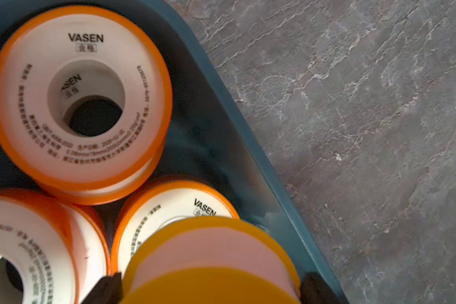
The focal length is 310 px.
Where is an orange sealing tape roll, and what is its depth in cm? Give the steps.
Pixel: (78, 61)
Endpoints: (23, 170), (144, 34)
Span in the image = √((144 − 23)² + (170 − 34)²) = 182 px
True span ≈ 7.0 cm
Depth = focal length × true span / span in the image = 310 × 7.0 / 182 = 11.9 cm
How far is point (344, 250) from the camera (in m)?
0.219
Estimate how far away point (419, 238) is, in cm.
23.6
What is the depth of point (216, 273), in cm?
7.3
